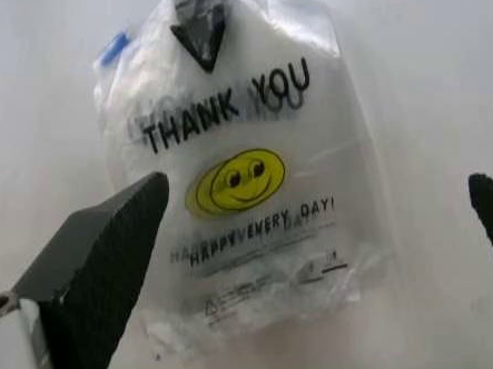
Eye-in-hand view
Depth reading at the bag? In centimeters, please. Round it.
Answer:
49 cm
